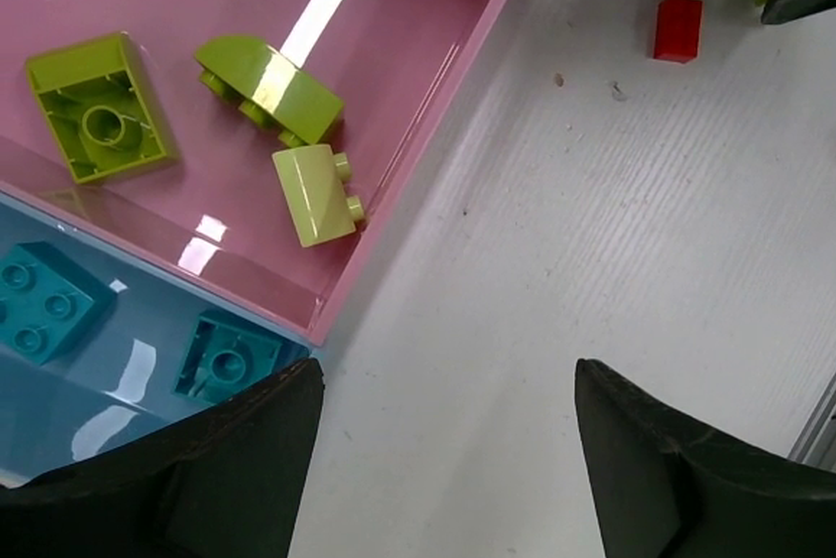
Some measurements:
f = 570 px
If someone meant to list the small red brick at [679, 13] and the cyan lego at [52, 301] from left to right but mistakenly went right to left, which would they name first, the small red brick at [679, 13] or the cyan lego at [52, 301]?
the small red brick
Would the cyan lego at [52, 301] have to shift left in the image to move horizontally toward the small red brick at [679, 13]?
no
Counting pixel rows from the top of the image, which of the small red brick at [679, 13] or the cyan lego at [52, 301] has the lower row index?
the small red brick
